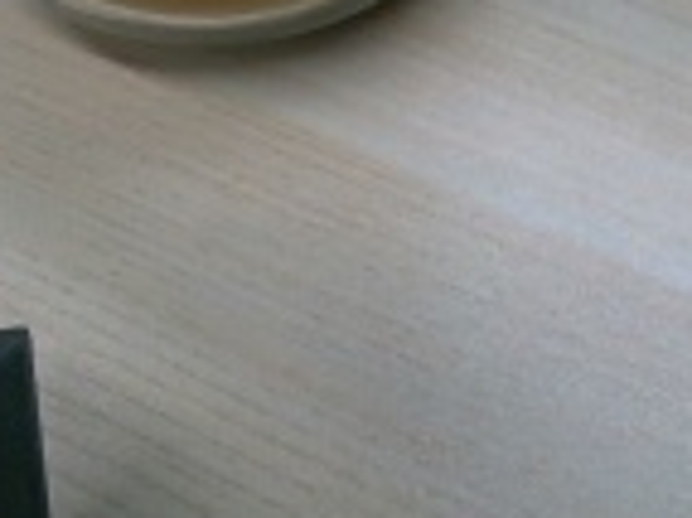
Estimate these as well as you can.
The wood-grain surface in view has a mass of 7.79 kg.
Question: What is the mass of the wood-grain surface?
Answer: 7.79 kg

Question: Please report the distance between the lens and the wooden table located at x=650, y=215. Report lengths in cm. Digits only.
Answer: 15.6

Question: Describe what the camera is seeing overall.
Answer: The view is mostly a pale, wood-grained surface with fine streaks running diagonally. The rim of a round, light-coloured dish with a tan inside shows at the top, and a dark, straight-edged object pokes in at the lower left. The picture is rather blurry.

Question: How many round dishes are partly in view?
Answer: One

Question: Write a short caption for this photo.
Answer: Pale wood-grain surface with a dish's edge

